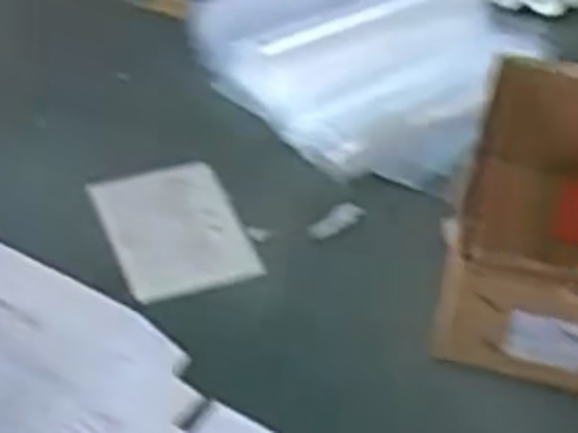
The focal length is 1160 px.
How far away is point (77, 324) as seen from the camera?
2.285 feet

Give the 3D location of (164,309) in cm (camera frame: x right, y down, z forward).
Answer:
(-7.9, 5.9, 73.7)

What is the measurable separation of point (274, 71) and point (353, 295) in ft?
0.631

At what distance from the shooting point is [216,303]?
745mm

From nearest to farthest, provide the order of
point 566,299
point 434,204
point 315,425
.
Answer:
1. point 566,299
2. point 315,425
3. point 434,204

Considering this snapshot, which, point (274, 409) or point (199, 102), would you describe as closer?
point (274, 409)

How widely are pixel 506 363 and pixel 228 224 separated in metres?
0.200

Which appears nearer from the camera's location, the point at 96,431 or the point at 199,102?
the point at 96,431

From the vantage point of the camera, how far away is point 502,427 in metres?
0.698

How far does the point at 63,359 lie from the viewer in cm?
67.7

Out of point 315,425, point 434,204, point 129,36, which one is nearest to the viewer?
point 315,425

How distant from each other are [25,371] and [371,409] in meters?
0.212

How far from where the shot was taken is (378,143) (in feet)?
2.637

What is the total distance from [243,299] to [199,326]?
3.4 centimetres

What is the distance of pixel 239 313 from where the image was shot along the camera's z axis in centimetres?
74.5

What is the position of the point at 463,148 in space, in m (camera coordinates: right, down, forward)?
(0.121, -0.048, 0.813)

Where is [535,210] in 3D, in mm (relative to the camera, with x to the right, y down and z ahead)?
(167, -4, 788)

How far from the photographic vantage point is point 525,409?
0.698 m

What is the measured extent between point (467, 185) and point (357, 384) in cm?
16.8

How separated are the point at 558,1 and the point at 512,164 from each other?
20.1cm

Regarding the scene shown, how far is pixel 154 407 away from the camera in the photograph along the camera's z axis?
2.192 ft

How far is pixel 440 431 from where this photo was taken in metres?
0.707

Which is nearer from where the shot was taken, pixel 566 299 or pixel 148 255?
pixel 566 299
